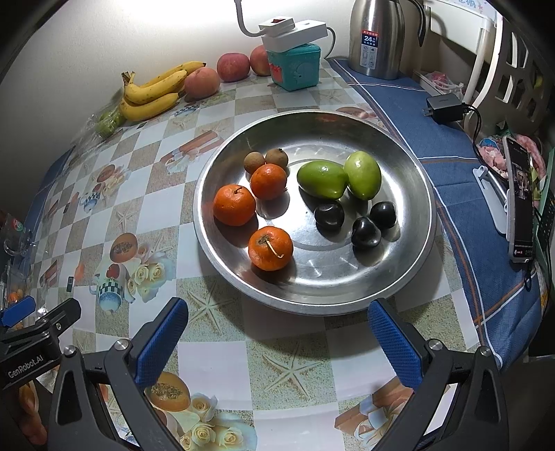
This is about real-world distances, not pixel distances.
A straight line from point (427,95) to point (170,206) would be 54.6cm long.
Point (408,105) sits 28.0cm from the camera.
Comparing point (427,136) with point (122,146), the object at greater depth is point (122,146).
Along the camera's viewing axis, point (190,219) is 21.9cm out.
The camera is separated from point (427,95) by 30.2cm.
